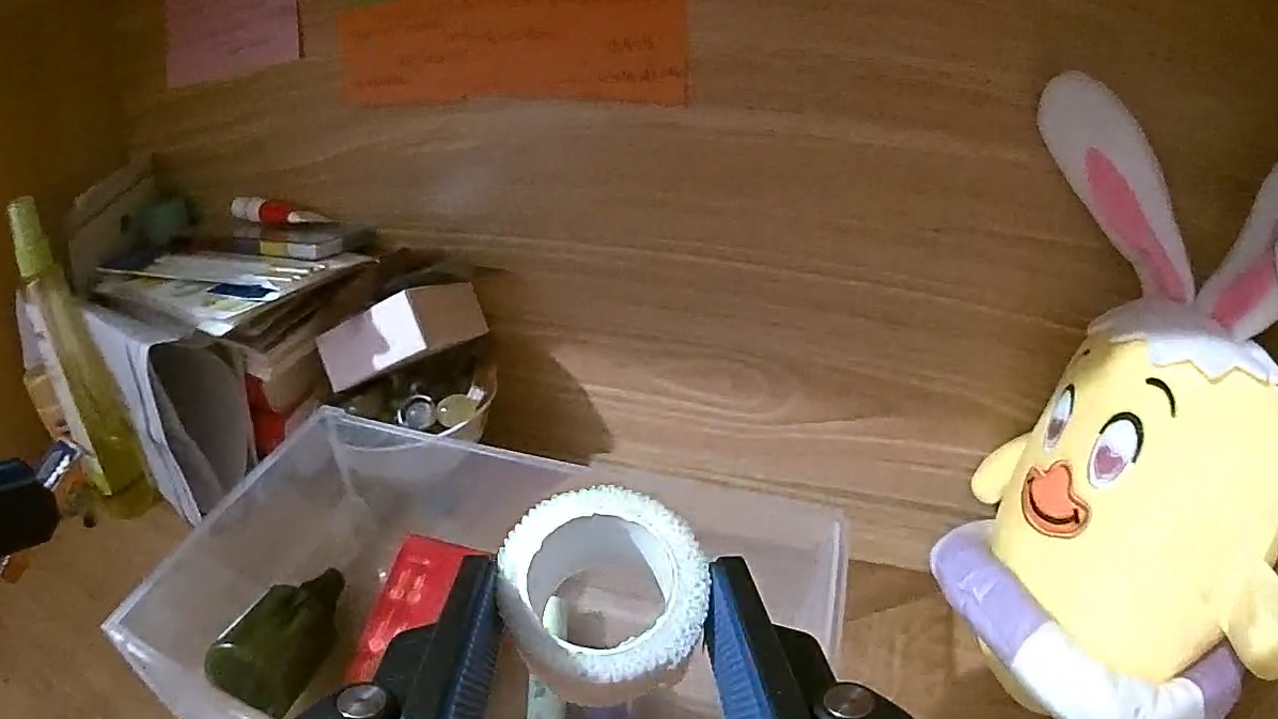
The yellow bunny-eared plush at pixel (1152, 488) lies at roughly 6.5 inches from the camera.
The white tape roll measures 1.4 inches across.
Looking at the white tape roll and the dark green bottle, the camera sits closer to the white tape roll.
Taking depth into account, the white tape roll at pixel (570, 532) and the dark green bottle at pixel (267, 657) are 7.0 inches apart.
